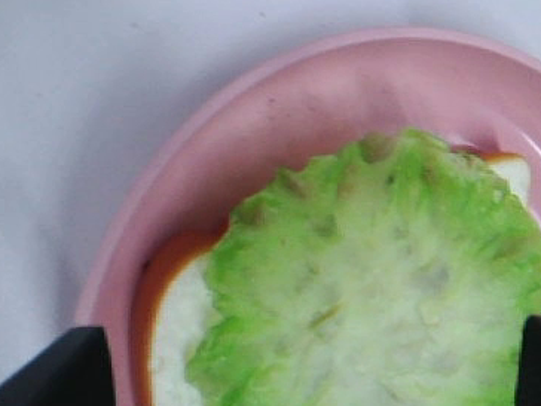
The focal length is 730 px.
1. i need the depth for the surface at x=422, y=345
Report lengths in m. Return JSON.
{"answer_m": 0.219}
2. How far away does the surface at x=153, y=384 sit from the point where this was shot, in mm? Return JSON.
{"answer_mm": 201}
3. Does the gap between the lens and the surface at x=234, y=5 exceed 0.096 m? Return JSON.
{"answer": true}
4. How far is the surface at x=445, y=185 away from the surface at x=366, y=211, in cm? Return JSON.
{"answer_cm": 2.6}
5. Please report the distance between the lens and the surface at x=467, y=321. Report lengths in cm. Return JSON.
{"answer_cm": 22.1}
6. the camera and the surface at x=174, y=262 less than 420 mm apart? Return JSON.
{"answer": true}
